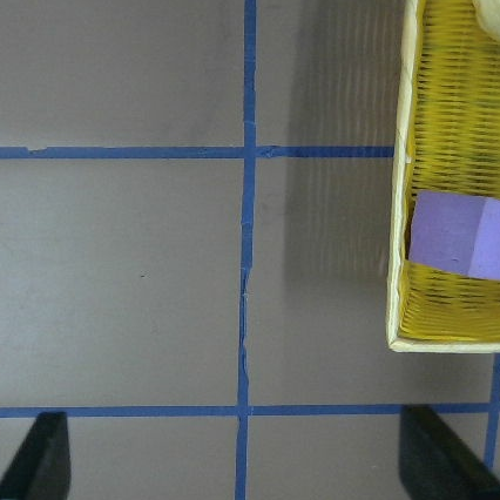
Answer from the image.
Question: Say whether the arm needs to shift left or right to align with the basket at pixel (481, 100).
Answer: Right.

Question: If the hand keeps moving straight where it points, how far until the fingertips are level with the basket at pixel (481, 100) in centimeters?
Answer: 31.0 centimeters.

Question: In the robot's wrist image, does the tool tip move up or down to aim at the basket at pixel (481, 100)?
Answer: Up.

